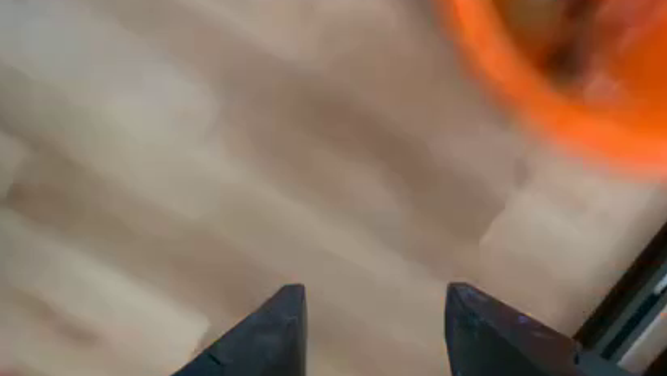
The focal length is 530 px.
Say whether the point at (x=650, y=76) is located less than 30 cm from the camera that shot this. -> yes
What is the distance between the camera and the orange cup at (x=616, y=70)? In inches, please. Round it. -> Close to 10 in.
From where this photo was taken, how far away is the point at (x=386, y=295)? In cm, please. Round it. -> I'd say 32 cm.
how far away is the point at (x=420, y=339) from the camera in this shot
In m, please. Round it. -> 0.33 m or so.
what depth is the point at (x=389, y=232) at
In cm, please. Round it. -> It's 31 cm away.
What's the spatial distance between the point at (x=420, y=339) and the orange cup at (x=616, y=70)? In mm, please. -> About 188 mm, straight-line.
